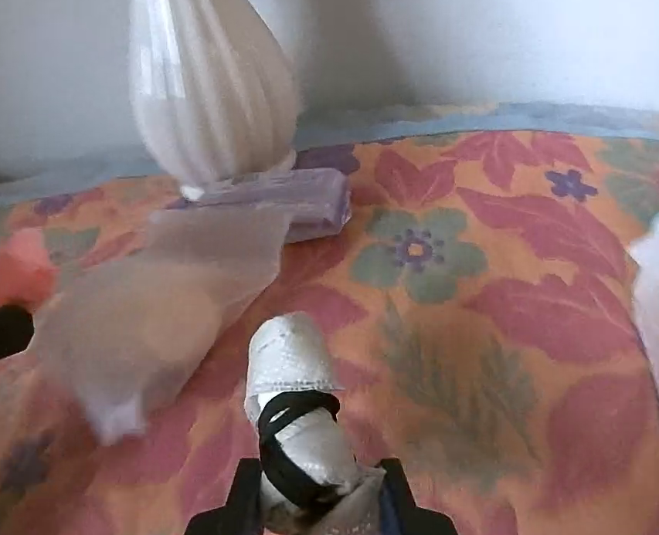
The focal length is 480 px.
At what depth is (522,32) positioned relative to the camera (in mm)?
312

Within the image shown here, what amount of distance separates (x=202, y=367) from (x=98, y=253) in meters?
0.130

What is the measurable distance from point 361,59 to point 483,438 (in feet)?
0.978

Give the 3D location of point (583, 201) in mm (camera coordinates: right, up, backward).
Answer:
(134, 39, -225)

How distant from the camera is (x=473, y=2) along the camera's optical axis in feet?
0.995

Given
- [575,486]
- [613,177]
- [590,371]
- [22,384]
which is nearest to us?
[575,486]

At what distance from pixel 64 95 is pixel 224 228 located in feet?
0.950

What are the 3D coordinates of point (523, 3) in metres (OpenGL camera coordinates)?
(0.145, 0.205, -0.296)

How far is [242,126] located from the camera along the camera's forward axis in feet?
0.801

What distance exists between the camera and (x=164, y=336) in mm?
163

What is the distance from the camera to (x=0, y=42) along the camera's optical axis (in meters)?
0.326

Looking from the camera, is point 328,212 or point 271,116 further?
point 271,116

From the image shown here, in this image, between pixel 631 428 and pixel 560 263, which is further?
pixel 560 263

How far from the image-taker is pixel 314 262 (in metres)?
0.221

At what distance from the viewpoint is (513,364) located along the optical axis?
6.36 inches

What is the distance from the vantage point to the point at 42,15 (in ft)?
1.029

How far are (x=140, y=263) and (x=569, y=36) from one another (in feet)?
1.127

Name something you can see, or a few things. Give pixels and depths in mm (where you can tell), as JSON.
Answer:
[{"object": "black band", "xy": [285, 473]}, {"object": "purple packet", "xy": [301, 198], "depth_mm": 226}, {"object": "pink packet", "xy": [15, 268], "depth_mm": 174}]
